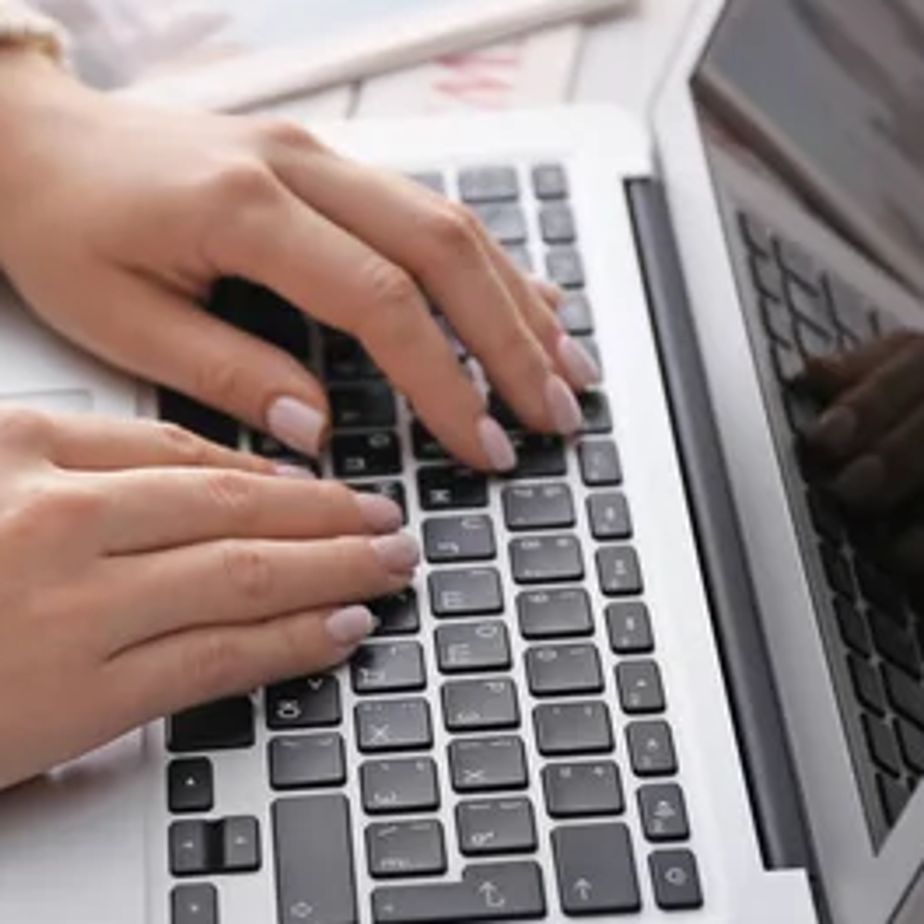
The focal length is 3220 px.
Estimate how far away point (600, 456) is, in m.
0.804
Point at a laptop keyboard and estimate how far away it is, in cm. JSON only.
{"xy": [453, 670], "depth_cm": 75.6}
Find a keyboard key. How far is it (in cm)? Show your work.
Pixel: (463, 897)
Endpoints: (376, 911), (540, 887)
Apparent size = sqrt((540 - 376)**2 + (911 - 887)**2) = 166 px
Physical size ~ 3.7 cm
Distance = focal length * physical size / apparent size = 3220 * 3.7 / 166 = 71.8 cm
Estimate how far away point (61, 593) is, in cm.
75.0
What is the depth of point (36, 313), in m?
0.849
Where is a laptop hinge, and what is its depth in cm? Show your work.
Pixel: (719, 544)
Endpoints: (642, 180), (789, 866)
Apparent size = sqrt((789 - 642)**2 + (866 - 180)**2) = 702 px
Physical size ~ 16.8 cm
Distance = focal length * physical size / apparent size = 3220 * 16.8 / 702 = 77.1 cm
